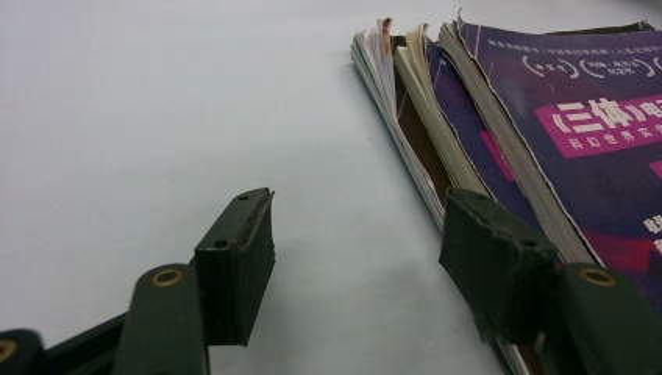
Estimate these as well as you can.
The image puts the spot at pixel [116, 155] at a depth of 132 millimeters.
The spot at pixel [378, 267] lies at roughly 117 millimeters from the camera.
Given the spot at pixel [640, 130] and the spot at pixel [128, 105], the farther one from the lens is the spot at pixel [128, 105].
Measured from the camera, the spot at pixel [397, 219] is 129 millimeters away.
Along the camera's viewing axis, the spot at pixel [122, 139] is 137 millimeters out.
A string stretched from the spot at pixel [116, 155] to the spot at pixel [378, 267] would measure 110 millimeters.
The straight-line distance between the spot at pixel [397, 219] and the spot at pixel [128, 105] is 126 millimeters.
